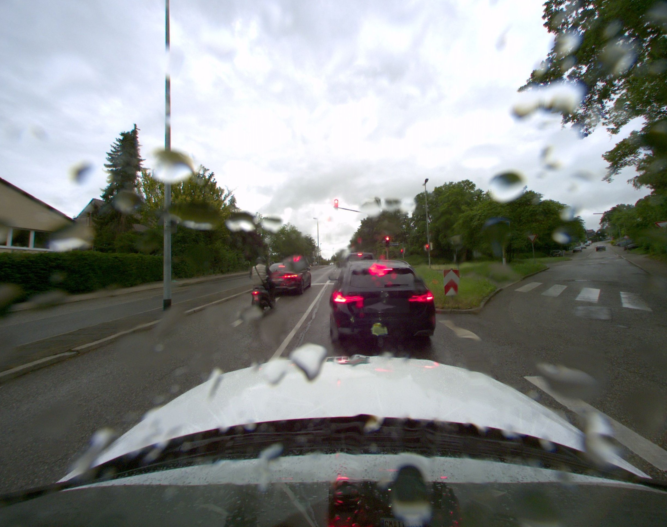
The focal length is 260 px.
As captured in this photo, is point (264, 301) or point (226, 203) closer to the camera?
point (264, 301)

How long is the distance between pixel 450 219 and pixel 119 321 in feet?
140

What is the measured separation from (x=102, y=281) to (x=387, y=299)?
19.0 metres

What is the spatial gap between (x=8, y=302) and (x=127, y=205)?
16.6m

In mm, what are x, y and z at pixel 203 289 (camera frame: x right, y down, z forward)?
(-7725, 1498, 16221)

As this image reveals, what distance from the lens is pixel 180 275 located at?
23885 mm

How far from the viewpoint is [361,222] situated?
72.9 m

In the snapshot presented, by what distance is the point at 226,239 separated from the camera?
37630 millimetres

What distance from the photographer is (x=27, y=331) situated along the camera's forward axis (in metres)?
6.97

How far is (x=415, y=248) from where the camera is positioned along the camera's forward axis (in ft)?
159

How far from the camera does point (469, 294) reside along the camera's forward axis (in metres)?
7.83

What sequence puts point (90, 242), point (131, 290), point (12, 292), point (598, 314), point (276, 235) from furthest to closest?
point (276, 235), point (90, 242), point (131, 290), point (12, 292), point (598, 314)

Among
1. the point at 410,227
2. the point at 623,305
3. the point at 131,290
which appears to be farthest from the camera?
the point at 410,227

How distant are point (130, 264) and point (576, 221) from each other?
72827mm

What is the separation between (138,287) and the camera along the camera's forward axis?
18.7 meters

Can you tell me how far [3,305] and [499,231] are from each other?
952 inches

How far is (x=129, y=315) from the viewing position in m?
8.41

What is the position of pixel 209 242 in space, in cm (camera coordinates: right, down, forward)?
(-1333, -232, 2926)

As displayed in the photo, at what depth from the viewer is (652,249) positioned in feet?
85.5

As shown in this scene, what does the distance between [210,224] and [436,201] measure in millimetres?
37427

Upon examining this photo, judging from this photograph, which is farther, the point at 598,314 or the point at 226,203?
the point at 226,203

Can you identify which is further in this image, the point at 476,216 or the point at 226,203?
the point at 226,203

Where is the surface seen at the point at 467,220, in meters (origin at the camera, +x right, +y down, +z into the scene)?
(9.87, -3.14, 18.85)
